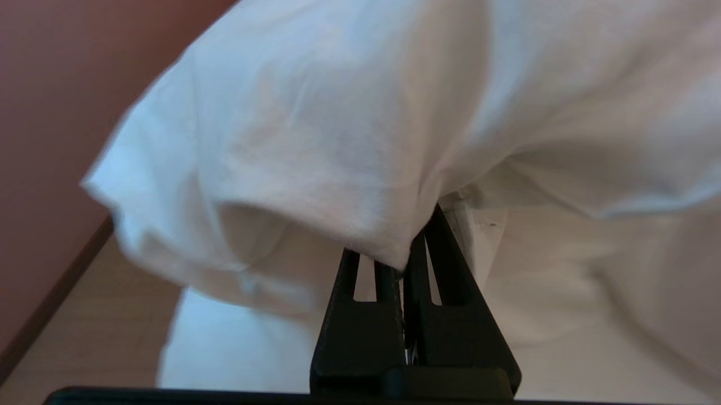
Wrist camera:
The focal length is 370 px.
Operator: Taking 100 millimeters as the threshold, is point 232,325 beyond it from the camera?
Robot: Yes.
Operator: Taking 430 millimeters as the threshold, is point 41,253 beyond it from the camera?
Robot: Yes.
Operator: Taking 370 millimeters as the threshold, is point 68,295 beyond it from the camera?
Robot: Yes.
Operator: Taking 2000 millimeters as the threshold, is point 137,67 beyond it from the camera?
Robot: No.
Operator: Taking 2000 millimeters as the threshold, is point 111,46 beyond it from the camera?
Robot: No.
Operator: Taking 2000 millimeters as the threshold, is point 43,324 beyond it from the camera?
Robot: No.
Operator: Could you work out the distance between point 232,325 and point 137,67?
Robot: Around 1436 millimeters.
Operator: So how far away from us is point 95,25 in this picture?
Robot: Around 1128 millimeters.
